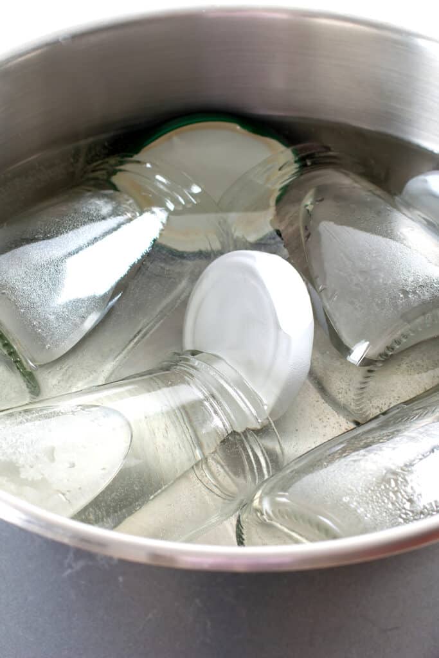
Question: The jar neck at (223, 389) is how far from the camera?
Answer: 43.6 centimetres

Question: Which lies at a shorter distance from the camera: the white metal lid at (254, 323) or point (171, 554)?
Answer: point (171, 554)

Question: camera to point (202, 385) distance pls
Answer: 43.5 centimetres

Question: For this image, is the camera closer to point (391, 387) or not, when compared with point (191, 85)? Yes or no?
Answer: yes

